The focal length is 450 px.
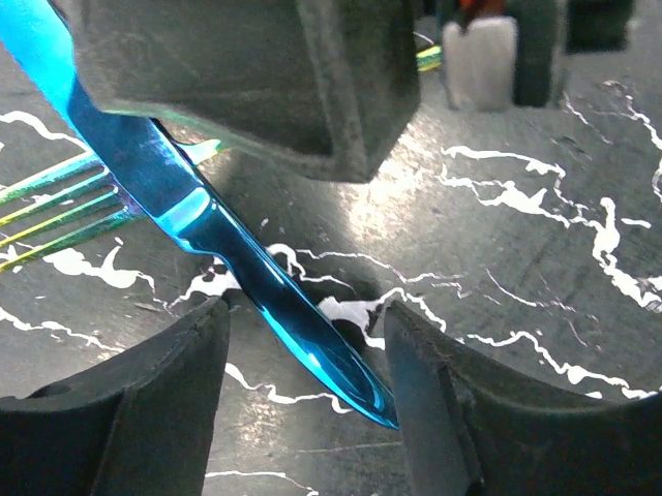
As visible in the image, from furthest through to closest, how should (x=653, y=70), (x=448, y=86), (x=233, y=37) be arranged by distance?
1. (x=653, y=70)
2. (x=233, y=37)
3. (x=448, y=86)

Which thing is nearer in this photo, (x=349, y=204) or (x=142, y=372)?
(x=142, y=372)

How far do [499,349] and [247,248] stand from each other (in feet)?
0.339

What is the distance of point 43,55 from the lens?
0.118 metres

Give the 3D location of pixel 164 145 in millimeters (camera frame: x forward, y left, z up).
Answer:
(129, 49, 30)

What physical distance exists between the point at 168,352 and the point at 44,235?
0.234 feet

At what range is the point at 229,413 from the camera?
160 mm

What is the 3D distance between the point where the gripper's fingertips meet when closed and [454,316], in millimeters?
57

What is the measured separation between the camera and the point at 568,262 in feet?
0.552

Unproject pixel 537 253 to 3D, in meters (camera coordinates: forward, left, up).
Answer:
(0.165, -0.075, -0.002)

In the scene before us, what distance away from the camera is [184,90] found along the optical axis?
0.079 meters

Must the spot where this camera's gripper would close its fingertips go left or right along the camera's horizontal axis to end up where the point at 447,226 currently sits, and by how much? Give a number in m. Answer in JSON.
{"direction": "right", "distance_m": 0.049}

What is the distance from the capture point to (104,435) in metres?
0.059

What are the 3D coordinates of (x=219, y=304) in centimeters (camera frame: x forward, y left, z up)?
(13.6, 3.4, -1.7)

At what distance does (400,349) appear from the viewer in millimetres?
119

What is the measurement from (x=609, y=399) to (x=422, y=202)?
12.3 cm

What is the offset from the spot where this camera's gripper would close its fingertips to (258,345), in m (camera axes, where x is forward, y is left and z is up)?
(0.006, 0.017, -0.015)

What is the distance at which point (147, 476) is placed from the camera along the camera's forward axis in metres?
0.075

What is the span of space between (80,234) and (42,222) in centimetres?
1.1

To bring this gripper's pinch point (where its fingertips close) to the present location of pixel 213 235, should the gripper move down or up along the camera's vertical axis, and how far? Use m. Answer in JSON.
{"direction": "up", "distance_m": 0.023}

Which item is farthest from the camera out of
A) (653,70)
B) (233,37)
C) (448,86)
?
(653,70)

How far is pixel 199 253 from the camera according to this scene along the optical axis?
14.2cm

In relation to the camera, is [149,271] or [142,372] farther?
[149,271]

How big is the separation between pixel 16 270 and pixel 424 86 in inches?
5.51

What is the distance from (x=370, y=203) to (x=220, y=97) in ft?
0.265

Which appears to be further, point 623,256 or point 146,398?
point 623,256

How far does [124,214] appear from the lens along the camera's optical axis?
135 mm
